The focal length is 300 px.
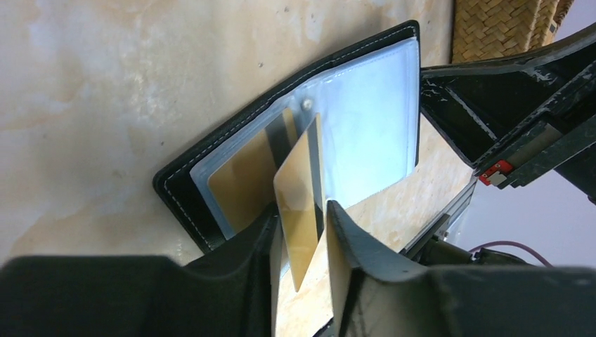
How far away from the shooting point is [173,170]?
109 mm

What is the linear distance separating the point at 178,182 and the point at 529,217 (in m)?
0.746

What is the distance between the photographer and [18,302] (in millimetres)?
31

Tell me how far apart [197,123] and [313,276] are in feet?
0.521

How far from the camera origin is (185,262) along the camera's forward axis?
13.1 centimetres

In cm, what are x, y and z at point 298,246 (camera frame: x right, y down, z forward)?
(-0.2, 3.9, 15.1)

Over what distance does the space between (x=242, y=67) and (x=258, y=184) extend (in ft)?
0.170

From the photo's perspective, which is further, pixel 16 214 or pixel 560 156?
pixel 560 156

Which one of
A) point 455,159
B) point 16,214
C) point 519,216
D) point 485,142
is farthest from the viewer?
point 519,216

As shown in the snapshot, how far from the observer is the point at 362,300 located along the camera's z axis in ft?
0.202

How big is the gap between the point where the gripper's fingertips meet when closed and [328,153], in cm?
4.1

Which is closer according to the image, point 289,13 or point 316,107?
point 289,13

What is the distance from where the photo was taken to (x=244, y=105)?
128mm

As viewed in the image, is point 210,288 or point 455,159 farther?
point 455,159

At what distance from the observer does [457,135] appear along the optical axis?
0.656ft

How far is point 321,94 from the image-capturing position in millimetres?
154

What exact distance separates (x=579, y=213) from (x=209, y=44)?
2.439 feet

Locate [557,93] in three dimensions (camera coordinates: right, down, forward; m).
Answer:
(0.127, -0.037, 0.150)

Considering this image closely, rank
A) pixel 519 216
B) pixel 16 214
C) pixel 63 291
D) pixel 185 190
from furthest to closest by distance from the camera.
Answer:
1. pixel 519 216
2. pixel 185 190
3. pixel 16 214
4. pixel 63 291

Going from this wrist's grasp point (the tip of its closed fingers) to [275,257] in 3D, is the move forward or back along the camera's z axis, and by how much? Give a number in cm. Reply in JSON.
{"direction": "back", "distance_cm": 3.1}

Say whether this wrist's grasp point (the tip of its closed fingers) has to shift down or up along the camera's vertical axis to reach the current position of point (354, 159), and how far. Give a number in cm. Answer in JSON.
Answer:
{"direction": "up", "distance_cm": 2.5}

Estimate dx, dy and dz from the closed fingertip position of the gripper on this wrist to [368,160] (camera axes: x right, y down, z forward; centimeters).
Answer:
(4.3, -2.5, 4.9)

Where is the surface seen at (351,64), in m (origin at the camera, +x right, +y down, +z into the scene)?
(0.025, -0.052, 0.153)

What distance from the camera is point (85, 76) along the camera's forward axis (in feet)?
0.272

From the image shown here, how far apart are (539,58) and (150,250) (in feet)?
0.665

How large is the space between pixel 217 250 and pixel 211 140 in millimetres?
48

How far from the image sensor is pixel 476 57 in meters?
0.269
